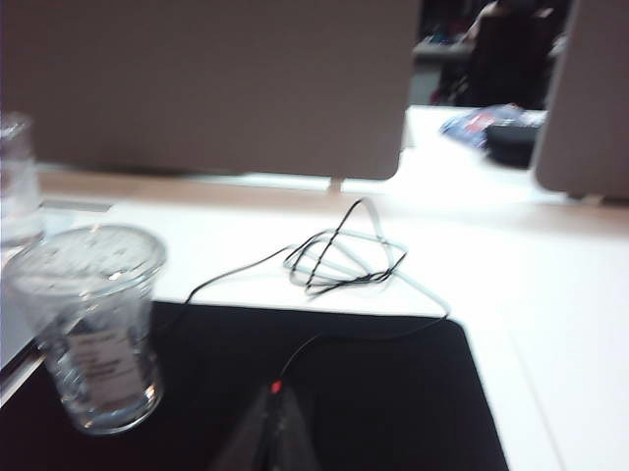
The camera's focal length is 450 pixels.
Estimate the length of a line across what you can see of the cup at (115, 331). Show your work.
Physical size ≈ 13.8 cm
Edges: (67, 232), (153, 408)
Size in pixels = √((153 - 67)² + (408 - 232)²) = 196 px
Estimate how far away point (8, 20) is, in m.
0.672
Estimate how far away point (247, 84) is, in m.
0.672
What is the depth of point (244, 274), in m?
0.505
